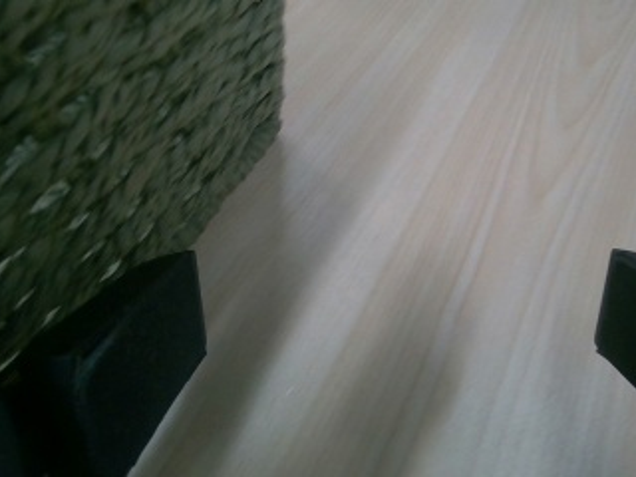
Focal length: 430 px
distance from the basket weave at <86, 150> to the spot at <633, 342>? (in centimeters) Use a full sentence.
The Euclidean distance from the basket weave at <86, 150> to the spot at <633, 342> measures 10.5 cm.

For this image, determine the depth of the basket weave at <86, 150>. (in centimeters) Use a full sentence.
The basket weave at <86, 150> lies at roughly 7.4 cm from the camera.

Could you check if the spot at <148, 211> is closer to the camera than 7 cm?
No.

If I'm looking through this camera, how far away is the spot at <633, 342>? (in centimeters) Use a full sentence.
The camera sees the spot at <633, 342> at a depth of 7.8 cm.

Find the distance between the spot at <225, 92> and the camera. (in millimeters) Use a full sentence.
Relative to the camera, the spot at <225, 92> sits at a depth of 102 mm.

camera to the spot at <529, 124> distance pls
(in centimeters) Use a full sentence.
Seen from the camera, the spot at <529, 124> lies at a depth of 16.4 cm.

